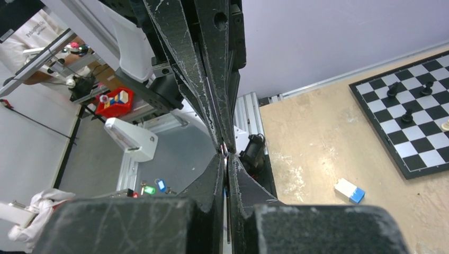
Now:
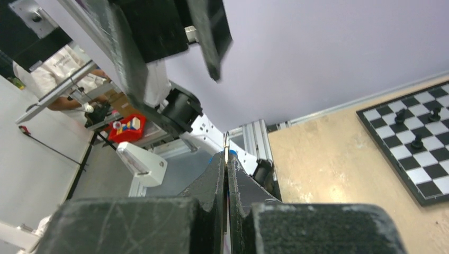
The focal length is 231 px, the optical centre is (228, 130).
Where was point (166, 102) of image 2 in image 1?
[154, 77]
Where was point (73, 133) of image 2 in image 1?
[60, 106]
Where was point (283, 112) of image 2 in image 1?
[276, 85]
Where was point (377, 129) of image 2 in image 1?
[368, 103]
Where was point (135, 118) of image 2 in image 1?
[122, 92]
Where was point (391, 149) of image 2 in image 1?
[381, 123]
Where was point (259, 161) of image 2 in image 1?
[251, 137]
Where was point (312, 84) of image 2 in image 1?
[306, 56]
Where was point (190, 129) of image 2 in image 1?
[180, 106]
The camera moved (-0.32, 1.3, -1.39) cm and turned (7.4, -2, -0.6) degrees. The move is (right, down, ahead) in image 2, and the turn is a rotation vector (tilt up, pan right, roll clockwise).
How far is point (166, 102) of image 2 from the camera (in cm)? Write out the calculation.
Same point in image 1: (154, 77)
Lens distortion: small
Corrected for the turn = (154, 77) rotated by (-7.4, 2, 0.6) degrees = (165, 107)
Parallax in y = 107 - 102 = 5 px, too small to triangulate
Estimated depth ≈ 48.6 cm
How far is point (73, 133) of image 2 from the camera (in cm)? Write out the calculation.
Same point in image 1: (60, 106)
Lens distortion: small
Corrected for the turn = (60, 106) rotated by (-7.4, 2, 0.6) degrees = (73, 134)
Parallax in y = 134 - 133 = 1 px, too small to triangulate
Estimated depth ≈ 266.8 cm
